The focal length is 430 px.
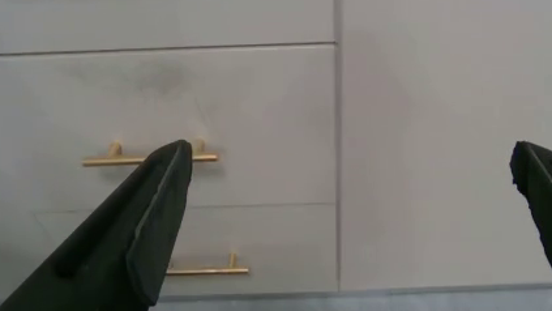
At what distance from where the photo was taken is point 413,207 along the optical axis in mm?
570

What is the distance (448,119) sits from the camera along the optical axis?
1.505 feet

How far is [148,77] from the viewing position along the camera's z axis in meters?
0.444

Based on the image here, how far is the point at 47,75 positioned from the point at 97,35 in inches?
3.00

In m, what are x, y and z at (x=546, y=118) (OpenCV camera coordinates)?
(0.306, -0.043, 0.448)

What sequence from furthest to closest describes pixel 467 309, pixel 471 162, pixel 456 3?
pixel 467 309 > pixel 471 162 > pixel 456 3

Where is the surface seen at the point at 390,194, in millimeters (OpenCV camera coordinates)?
(154, 51, 552)

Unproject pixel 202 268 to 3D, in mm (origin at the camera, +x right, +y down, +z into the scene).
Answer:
(-113, 179, 688)

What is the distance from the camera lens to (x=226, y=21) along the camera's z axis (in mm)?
396

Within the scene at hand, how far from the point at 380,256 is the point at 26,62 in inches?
20.81

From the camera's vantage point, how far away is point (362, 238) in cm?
63.0

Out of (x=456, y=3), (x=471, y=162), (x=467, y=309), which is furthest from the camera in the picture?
(x=467, y=309)

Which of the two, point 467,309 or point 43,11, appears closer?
point 43,11

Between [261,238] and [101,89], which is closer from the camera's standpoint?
[101,89]

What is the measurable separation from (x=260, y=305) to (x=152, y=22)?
0.539 meters

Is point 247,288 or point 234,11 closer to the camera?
point 234,11

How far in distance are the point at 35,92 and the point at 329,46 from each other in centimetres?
30.6

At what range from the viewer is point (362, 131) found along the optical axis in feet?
1.568

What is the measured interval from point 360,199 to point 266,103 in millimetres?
197

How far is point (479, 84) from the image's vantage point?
16.71 inches

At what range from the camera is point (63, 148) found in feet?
1.721

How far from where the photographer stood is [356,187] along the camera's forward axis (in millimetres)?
547

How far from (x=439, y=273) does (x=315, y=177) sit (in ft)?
1.070
